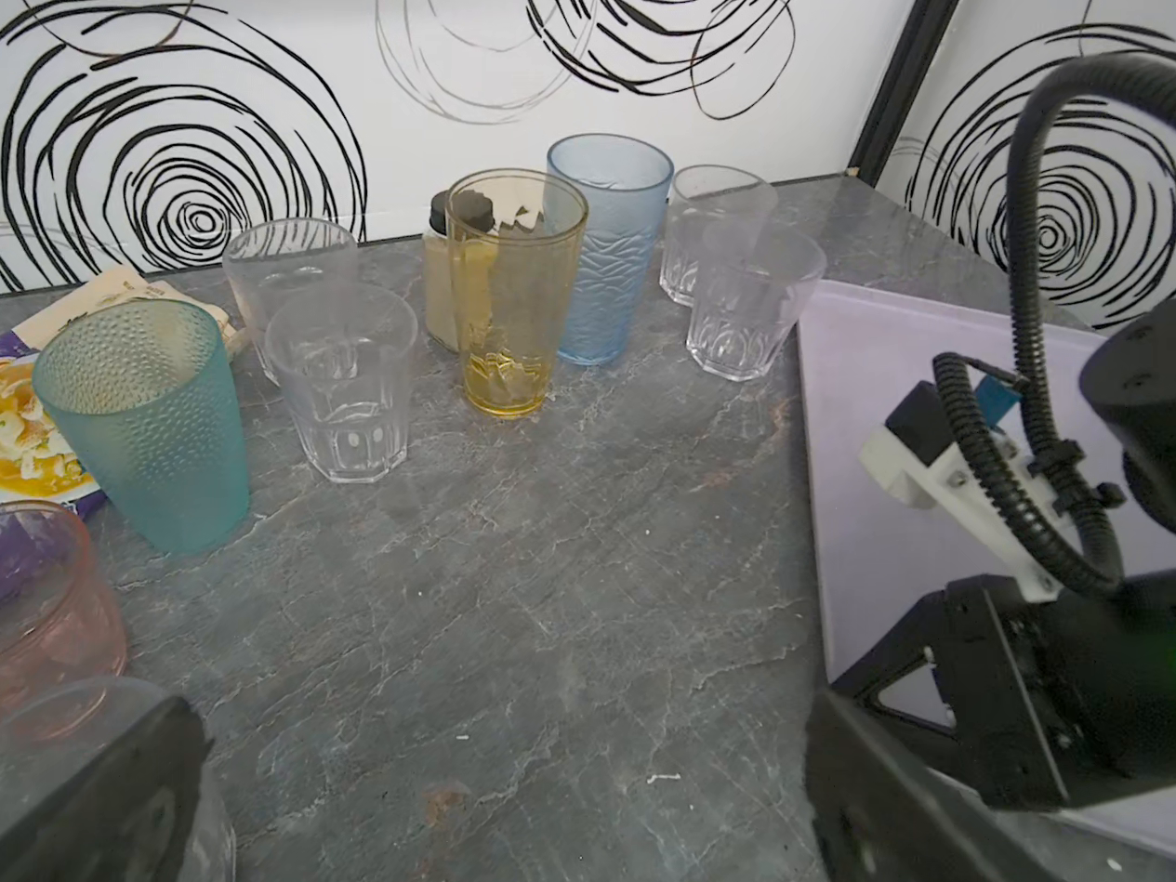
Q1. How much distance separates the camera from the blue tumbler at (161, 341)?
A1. About 12.8 inches from the camera.

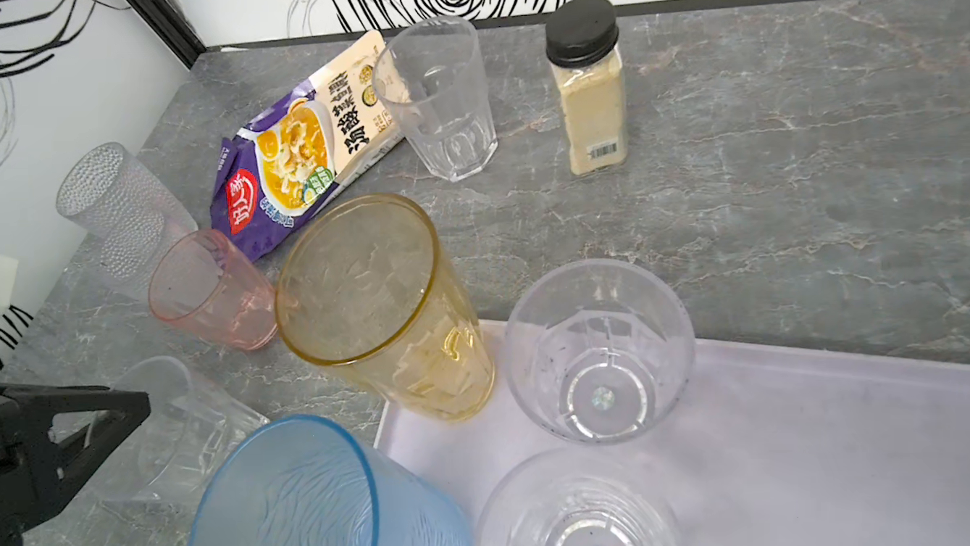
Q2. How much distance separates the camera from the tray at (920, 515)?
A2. About 8.9 inches from the camera.

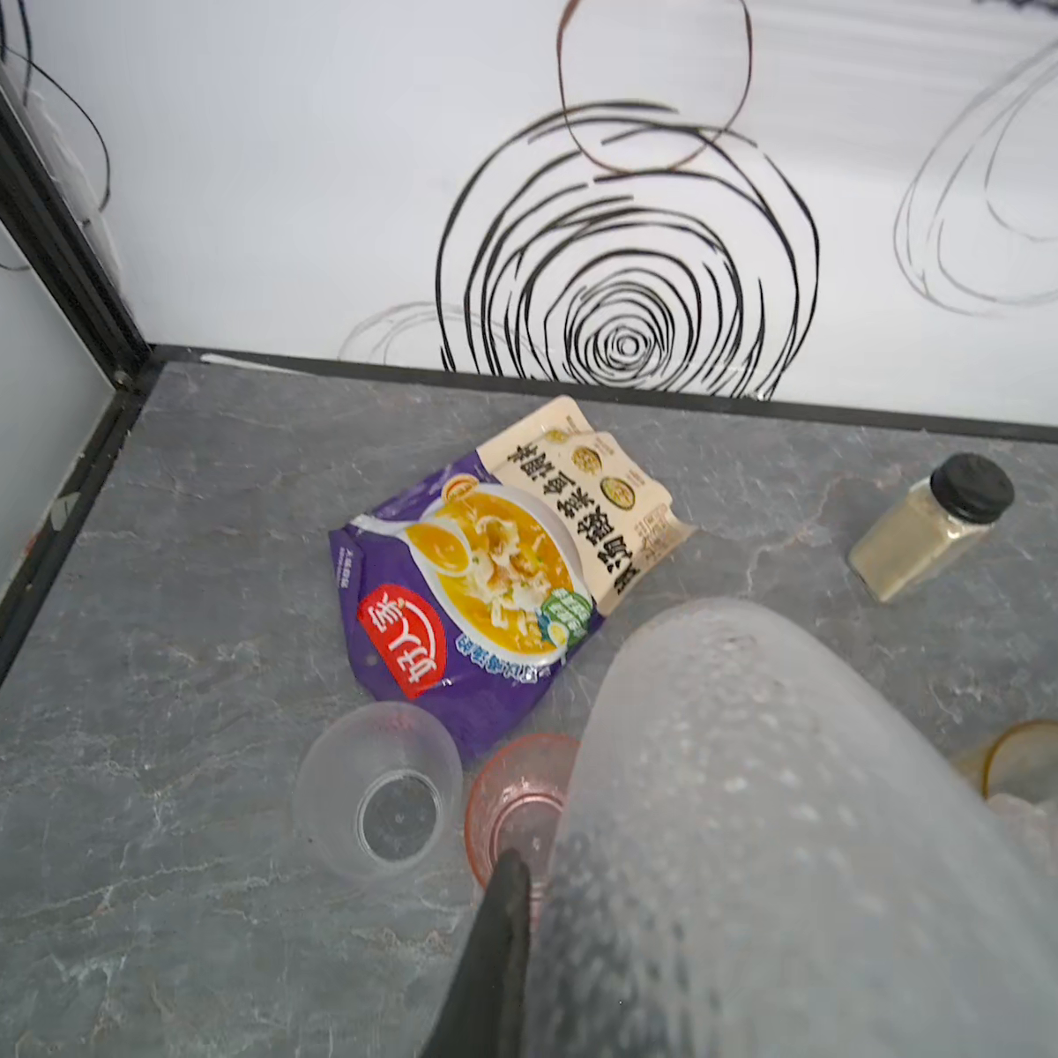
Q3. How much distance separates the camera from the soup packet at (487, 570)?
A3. About 15.5 inches from the camera.

